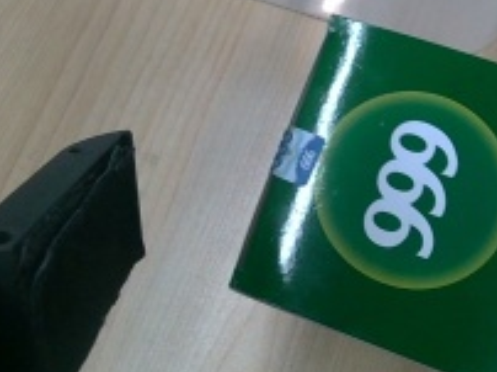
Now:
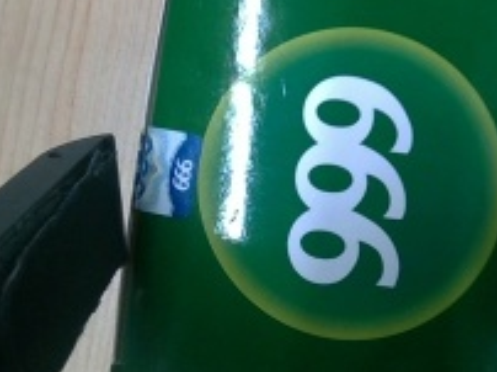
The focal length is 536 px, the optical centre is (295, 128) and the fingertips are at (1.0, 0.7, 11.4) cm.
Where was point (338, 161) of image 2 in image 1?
[407, 172]
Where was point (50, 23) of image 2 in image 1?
[202, 55]
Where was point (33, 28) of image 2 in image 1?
[189, 56]
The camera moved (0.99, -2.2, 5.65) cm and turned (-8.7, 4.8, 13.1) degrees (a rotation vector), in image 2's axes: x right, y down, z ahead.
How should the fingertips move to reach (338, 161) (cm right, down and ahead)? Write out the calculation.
Match in image 1: (407, 172)
Lens distortion: small
Without the rotation = (407, 172) rotated by (8.7, -4.8, -13.1) degrees = (359, 70)
Disparity in y = 70 − 161 = -91 px
Pixels from centre = 70 − 128 = -58 px
Depth = (focal length × move down − pixels from centre × move ahead) / disparity = (536 × (-2.2) − (-58) × 5.65) / (-91) = (-1179.2 − (-327.7)) / (-91) = -851.5 / (-91) = 9.4 cm
Right of the camera = (x − centre x) × depth / focal length = (338 − 295) × 9.4 / 536 = 0.8 cm
Down from the camera = (y − centre y) × depth / focal length = (161 − 128) × 9.4 / 536 = 0.6 cm
From the fingertips = (right, down, depth) − fingertips = (0.8, 0.6, 9.4) − (1.0, 0.7, 11.4) = (-0.2, -0.1, -2.0) cm
If I closed now, would that point be between the fingertips? yes
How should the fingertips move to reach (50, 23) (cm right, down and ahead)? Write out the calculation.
Match in image 1: (202, 55)
Lens distortion: small
Without the rotation = (202, 55) rotated by (8.7, -4.8, -13.1) degrees = (127, -2)
Disparity in x = 127 − 50 = 77 px
Pixels from centre = 127 − 295 = -168 px
Depth = (focal length × move right − pixels from centre × move ahead) / disparity = (536 × 0.99 − (-168) × 5.65) / 77 = (530.64 − (-949.2)) / 77 = 1479.84 / 77 = 19.2 cm
Right of the camera = (x − centre x) × depth / focal length = (50 − 295) × 19.2 / 536 = -8.8 cm
Down from the camera = (y − centre y) × depth / focal length = (23 − 128) × 19.2 / 536 = -3.8 cm
From the fingertips = (right, down, depth) − fingertips = (-8.8, -3.8, 19.2) − (1.0, 0.7, 11.4) = (-9.8, -4.5, 7.8) cm
If I closed now, would that point be between the fingertips? no
